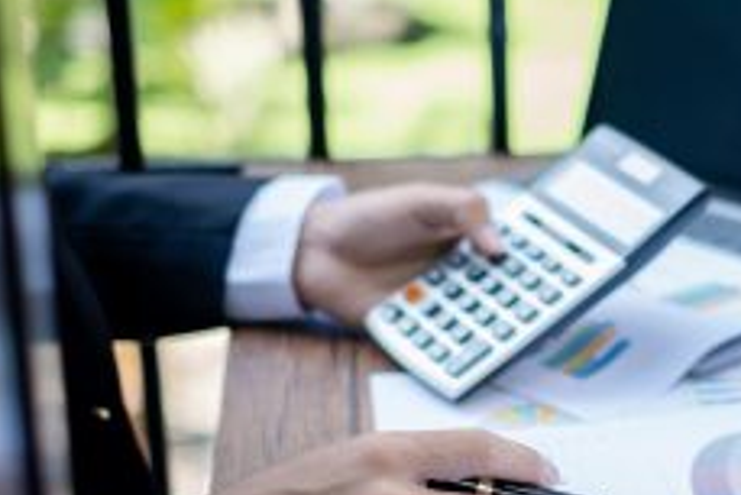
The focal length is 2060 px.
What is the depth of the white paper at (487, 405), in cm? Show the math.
Opposite edges: (372, 417), (576, 419)
Real size ≈ 12.0 cm
Size in the image = sqrt((576 - 372)^2 + (419 - 417)^2) = 204 px
Depth = focal length * real size / size in the image = 2060 * 12.0 / 204 = 121.2 cm
